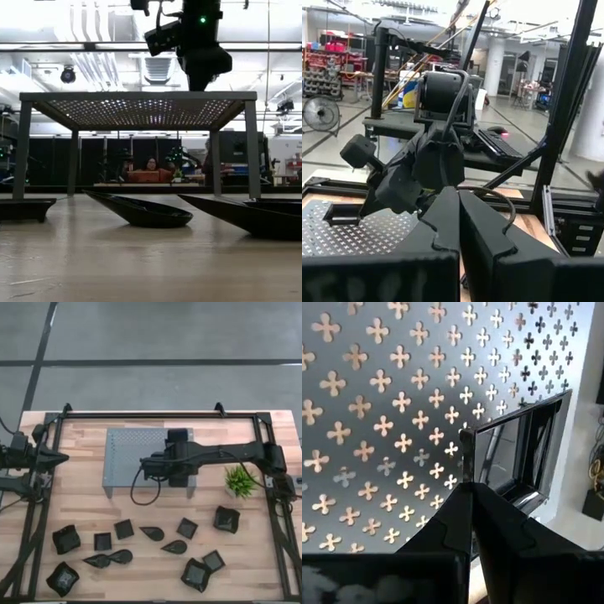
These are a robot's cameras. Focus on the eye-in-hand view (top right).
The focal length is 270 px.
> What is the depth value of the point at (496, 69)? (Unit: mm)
4064
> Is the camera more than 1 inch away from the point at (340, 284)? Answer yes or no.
Yes.
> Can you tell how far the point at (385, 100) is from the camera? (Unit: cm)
122.3
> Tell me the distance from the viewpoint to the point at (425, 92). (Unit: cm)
31.5
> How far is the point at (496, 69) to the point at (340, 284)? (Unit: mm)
4258
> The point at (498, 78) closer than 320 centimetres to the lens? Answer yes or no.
No.
